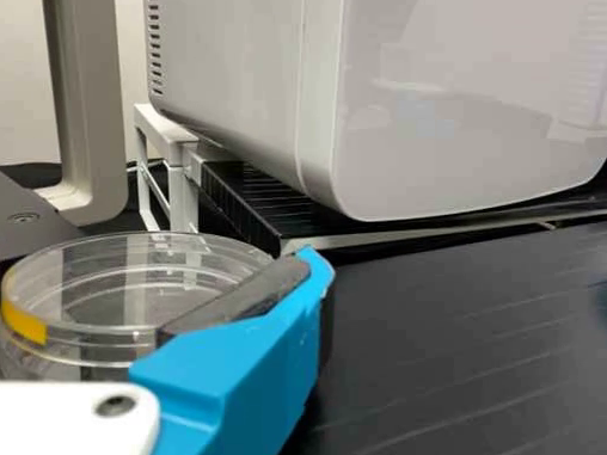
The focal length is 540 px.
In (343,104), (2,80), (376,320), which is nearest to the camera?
(376,320)

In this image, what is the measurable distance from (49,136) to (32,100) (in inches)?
2.54

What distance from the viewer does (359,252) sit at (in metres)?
0.33

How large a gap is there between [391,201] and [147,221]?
0.57 m

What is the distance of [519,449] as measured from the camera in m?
0.15

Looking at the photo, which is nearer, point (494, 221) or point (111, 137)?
point (111, 137)

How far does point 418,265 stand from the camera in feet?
0.88

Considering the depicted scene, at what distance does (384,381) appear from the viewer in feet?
0.58

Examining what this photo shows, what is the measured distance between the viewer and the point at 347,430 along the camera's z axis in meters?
0.16

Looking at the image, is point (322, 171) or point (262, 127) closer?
point (322, 171)

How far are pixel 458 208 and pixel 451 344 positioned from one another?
0.14m

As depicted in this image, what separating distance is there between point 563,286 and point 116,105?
0.787ft

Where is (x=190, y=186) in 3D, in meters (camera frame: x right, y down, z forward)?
(-0.111, -0.040, 0.525)

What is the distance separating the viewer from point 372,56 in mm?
258

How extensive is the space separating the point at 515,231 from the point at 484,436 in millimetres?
240

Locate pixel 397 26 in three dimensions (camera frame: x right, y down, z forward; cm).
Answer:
(4.5, -9.7, 25.8)

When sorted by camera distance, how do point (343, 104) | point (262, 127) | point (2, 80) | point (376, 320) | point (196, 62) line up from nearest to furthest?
1. point (376, 320)
2. point (343, 104)
3. point (262, 127)
4. point (196, 62)
5. point (2, 80)

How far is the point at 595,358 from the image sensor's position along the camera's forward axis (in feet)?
0.65

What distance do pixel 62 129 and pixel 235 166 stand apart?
162mm

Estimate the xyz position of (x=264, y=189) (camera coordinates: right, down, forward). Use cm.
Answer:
(-2.8, -2.7, 38.3)

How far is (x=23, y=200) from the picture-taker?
0.26m

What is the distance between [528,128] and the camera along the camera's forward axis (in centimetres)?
33.7

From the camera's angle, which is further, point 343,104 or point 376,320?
point 343,104
